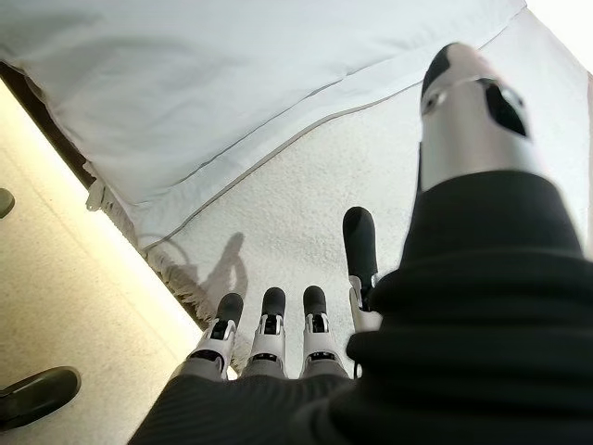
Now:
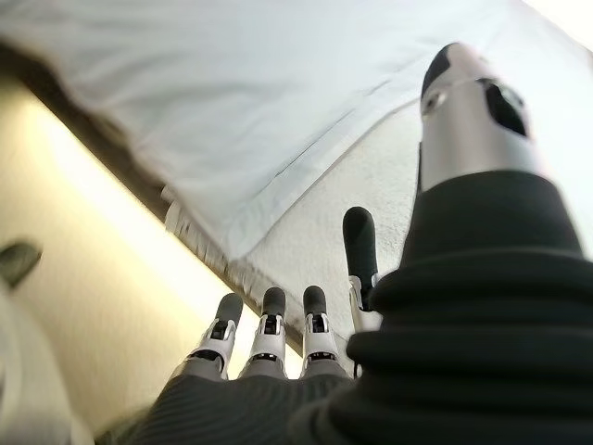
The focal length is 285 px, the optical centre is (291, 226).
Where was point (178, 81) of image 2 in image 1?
[102, 47]
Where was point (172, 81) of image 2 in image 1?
[96, 46]
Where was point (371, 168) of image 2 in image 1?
[299, 173]
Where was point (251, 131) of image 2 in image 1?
[174, 113]
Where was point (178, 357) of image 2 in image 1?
[101, 334]
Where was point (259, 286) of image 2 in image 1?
[176, 279]
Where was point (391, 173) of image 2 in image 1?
[319, 182]
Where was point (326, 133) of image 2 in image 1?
[256, 128]
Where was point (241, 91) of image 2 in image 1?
[169, 68]
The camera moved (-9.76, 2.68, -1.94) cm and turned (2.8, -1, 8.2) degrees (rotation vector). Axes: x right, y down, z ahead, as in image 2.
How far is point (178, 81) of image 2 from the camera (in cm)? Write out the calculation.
In image 1: (102, 47)
Lens distortion: small
Without the rotation = (102, 47) rotated by (-2.8, 1, -8.2) degrees = (92, 95)
Parallax in x = 92 - 178 = -86 px
Pixels from centre = 92 - 291 = -199 px
Depth = (focal length * move right - pixels from centre * move ahead) / parallax = (285 * (-9.76) - (-199) * (-1.94)) / (-86) = (-2781.6 - 386.06) / (-86) = -3167.66 / (-86) = 36.8 cm
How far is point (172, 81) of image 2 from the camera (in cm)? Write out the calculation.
In image 1: (96, 46)
Lens distortion: small
Without the rotation = (96, 46) rotated by (-2.8, 1, -8.2) degrees = (87, 95)
Parallax in x = 87 - 172 = -85 px
Pixels from centre = 87 - 291 = -204 px
Depth = (focal length * move right - pixels from centre * move ahead) / parallax = (285 * (-9.76) - (-204) * (-1.94)) / (-85) = (-2781.6 - 395.76) / (-85) = -3177.36 / (-85) = 37.4 cm
